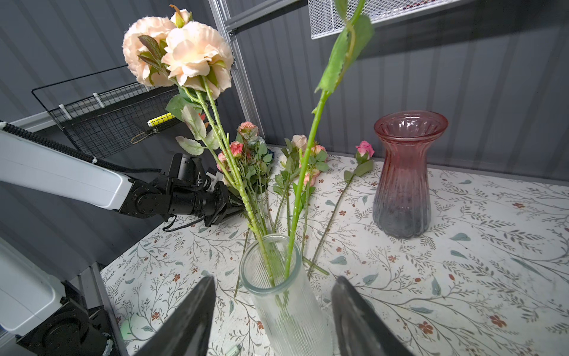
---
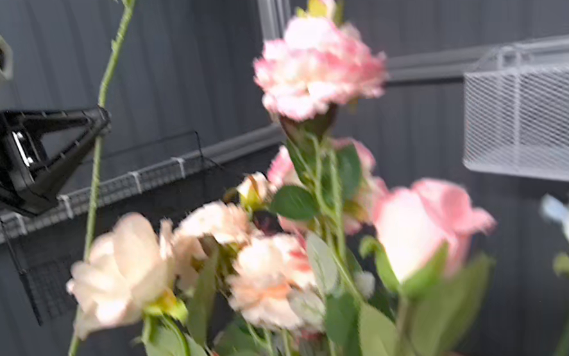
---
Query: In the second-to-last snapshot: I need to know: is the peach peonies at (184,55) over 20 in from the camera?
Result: no
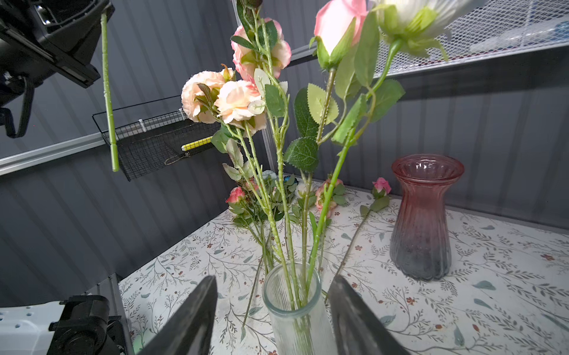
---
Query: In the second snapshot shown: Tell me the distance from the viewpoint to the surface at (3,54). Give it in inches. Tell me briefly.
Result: About 13.6 in.
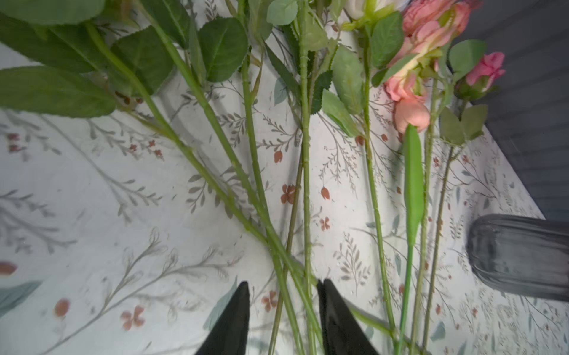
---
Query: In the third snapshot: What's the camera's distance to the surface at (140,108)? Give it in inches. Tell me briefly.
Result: 24.1 in or so.
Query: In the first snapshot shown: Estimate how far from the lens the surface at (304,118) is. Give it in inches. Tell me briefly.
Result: 30.6 in, roughly.
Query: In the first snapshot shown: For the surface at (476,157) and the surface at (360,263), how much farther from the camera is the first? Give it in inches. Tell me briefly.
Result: Roughly 4.7 in.
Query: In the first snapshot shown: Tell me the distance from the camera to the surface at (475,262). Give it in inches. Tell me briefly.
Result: Estimated at 13.1 in.
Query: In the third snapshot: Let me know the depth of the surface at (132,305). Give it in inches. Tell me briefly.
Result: Maybe 19.7 in.
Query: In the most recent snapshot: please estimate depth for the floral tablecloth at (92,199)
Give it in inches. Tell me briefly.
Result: Maybe 4.4 in.
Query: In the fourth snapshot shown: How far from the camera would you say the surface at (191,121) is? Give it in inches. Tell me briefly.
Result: 5.5 in.
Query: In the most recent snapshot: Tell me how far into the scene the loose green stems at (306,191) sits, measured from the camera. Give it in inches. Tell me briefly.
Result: Somewhere near 6.3 in.
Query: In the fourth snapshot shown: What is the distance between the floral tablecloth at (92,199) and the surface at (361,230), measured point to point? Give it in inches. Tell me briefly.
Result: Estimated: 8.3 in.
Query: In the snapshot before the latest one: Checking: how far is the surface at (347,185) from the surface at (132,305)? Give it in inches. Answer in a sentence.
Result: They're about 29.2 in apart.
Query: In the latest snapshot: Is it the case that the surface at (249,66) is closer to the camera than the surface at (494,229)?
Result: yes
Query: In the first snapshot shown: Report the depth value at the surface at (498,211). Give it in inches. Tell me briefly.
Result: About 15.4 in.
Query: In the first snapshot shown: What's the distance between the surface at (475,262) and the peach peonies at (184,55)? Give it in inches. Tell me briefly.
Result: approx 20.4 in
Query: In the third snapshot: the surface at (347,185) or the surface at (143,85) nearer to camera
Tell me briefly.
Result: the surface at (143,85)
